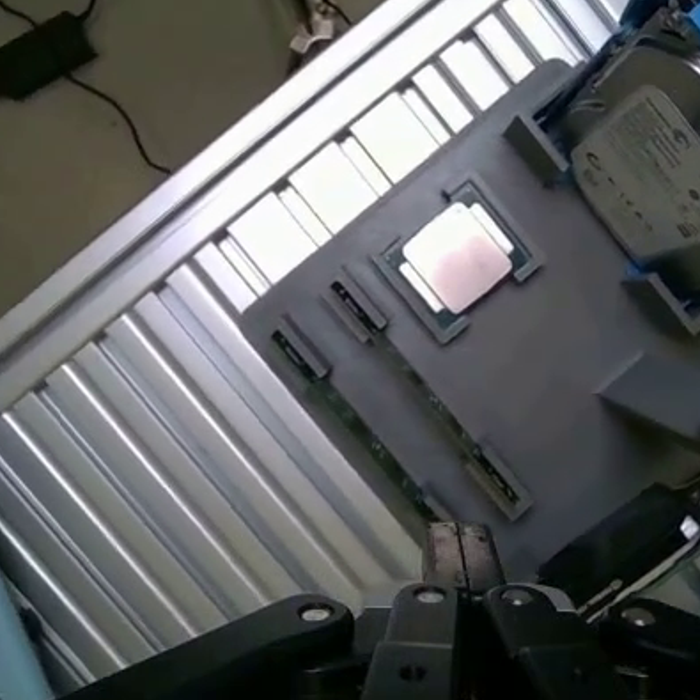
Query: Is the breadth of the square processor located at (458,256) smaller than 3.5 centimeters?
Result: no
